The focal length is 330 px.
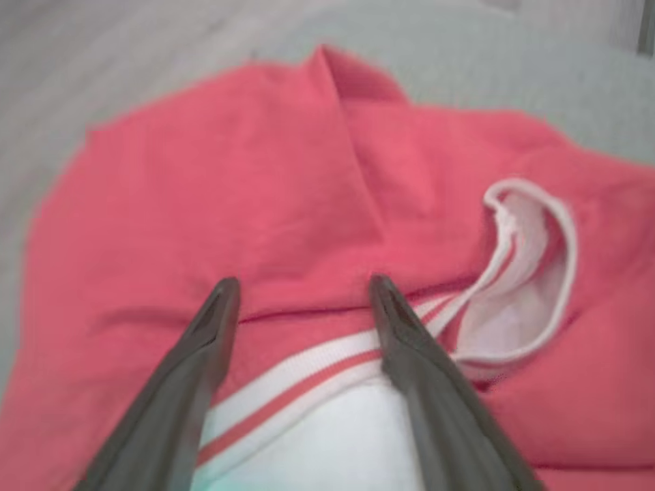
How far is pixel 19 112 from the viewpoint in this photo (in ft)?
2.576

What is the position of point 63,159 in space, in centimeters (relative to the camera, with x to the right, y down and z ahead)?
(-59.5, -19.5, 70.6)

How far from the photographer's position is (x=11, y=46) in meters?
0.914

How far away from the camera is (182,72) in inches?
32.44

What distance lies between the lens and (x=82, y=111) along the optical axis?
78.7 cm

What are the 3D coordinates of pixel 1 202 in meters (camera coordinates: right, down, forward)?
(-0.691, -0.094, 0.642)

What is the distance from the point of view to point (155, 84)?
0.800 metres

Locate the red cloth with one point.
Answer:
(275, 191)

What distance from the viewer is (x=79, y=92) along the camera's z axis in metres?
0.810

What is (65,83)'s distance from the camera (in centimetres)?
83.5

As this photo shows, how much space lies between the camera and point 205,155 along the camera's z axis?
5.01 inches
